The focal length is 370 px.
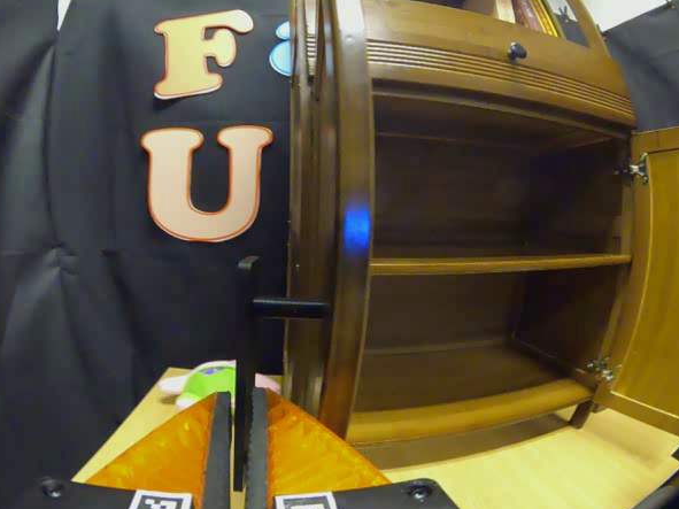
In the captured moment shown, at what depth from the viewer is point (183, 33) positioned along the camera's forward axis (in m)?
0.82

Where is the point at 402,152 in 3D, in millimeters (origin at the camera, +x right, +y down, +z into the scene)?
(141, -237, 741)

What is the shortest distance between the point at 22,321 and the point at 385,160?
89.8 cm

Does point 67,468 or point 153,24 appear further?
point 153,24

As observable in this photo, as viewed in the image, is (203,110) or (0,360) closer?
(0,360)

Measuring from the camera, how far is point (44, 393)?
2.013 feet

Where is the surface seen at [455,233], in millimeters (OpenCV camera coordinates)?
(266, -48, 808)

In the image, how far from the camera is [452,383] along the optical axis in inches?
27.06

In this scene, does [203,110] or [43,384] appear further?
[203,110]

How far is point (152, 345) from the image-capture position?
974mm

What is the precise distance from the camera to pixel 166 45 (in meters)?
0.81

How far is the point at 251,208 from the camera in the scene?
3.053 feet

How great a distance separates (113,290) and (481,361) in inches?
38.85

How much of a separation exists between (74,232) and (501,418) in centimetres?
104.7

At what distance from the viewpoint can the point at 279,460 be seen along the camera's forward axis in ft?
0.28

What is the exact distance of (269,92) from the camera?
2.918 feet

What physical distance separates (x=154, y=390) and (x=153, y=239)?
0.46 m
